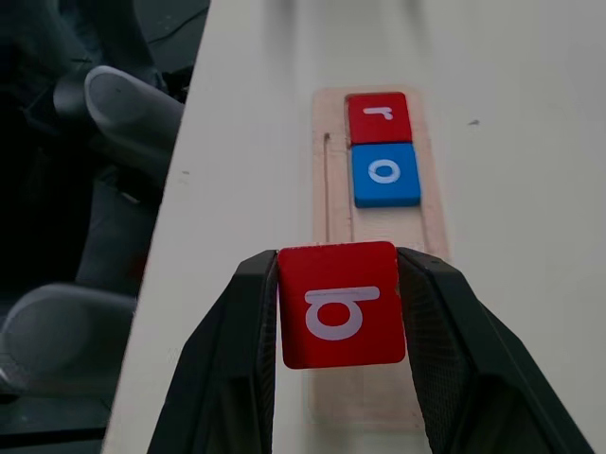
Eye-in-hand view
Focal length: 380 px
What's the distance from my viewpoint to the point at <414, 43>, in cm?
25.8 centimetres
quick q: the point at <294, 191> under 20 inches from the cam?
yep
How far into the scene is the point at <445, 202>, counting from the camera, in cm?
20.7 centimetres
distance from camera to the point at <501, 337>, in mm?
64 millimetres
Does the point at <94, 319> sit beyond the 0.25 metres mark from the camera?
yep
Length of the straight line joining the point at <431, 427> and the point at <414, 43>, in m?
0.255 metres
